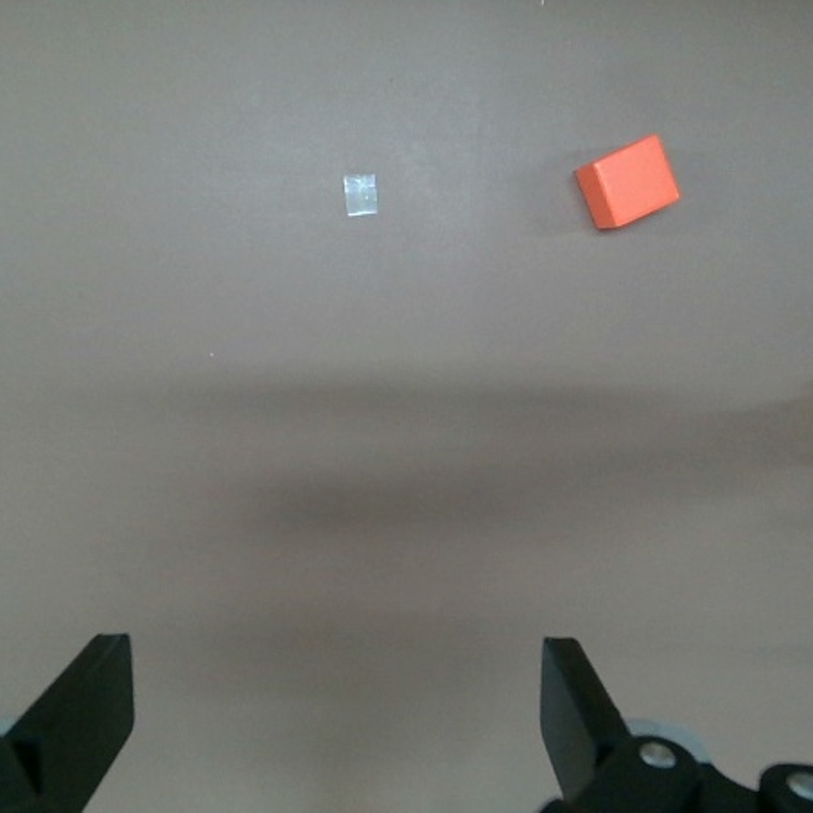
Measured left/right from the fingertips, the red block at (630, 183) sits 0.185 m to the right.
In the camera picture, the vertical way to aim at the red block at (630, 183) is up.
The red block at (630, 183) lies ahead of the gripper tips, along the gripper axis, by 0.343 m.
